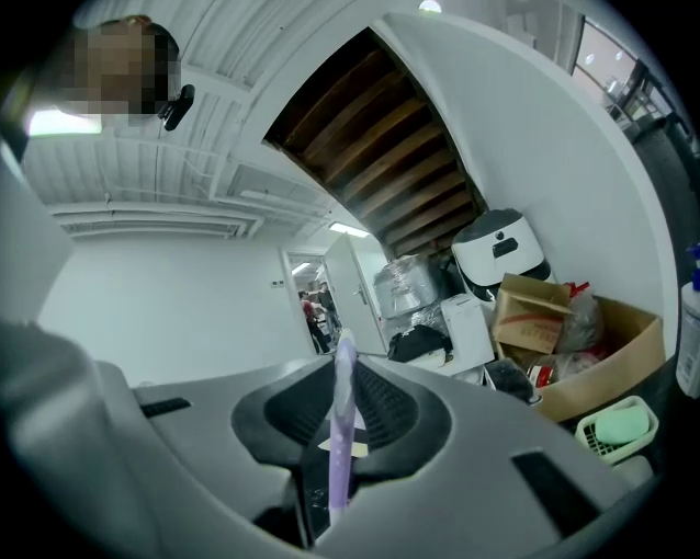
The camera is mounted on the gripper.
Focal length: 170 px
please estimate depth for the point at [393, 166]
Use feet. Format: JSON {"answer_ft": 4.4}
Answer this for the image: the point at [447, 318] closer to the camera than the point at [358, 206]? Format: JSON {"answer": true}
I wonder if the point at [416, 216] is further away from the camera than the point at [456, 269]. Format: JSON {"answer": true}
